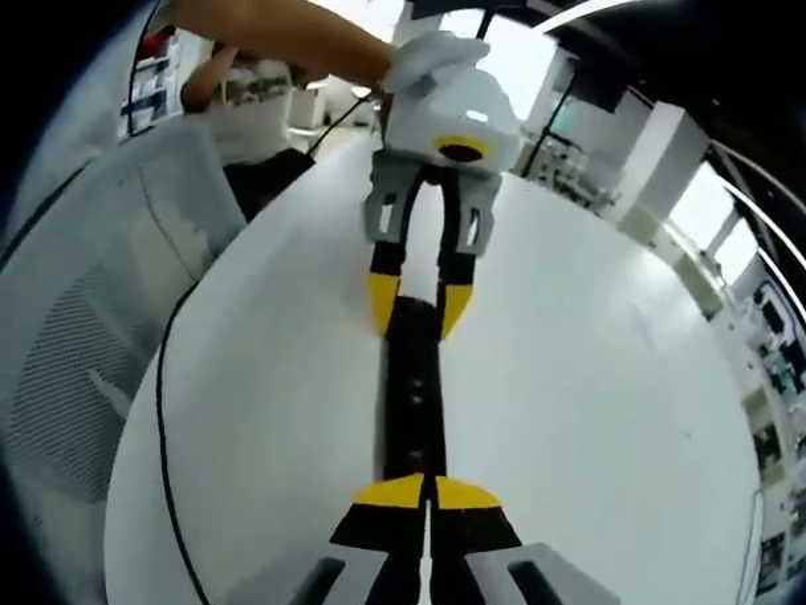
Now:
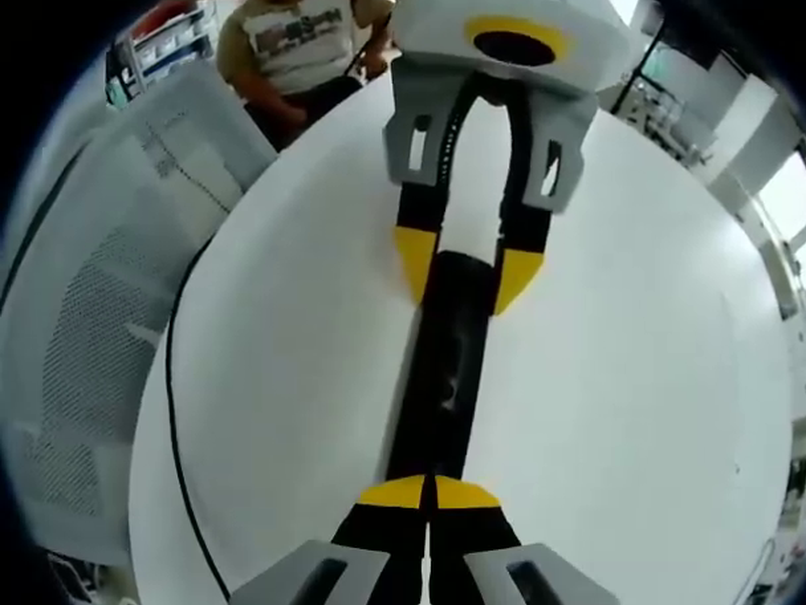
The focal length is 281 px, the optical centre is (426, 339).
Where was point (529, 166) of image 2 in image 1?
[459, 225]
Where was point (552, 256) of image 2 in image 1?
[480, 295]
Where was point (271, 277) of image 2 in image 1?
[252, 321]
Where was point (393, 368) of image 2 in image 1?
[368, 387]
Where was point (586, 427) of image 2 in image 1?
[536, 417]
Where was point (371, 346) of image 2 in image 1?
[348, 372]
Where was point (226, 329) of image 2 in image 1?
[211, 365]
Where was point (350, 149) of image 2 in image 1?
[309, 217]
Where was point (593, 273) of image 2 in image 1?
[515, 304]
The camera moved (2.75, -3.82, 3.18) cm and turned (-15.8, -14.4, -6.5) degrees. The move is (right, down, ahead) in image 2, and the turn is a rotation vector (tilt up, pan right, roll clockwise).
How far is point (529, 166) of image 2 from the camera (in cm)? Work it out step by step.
Match in image 1: (459, 225)
Lens distortion: too large to triangulate
Estimated depth ≈ 10.3 cm
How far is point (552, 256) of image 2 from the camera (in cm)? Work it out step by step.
Match in image 1: (480, 295)
Lens distortion: too large to triangulate
Estimated depth ≈ 19.3 cm
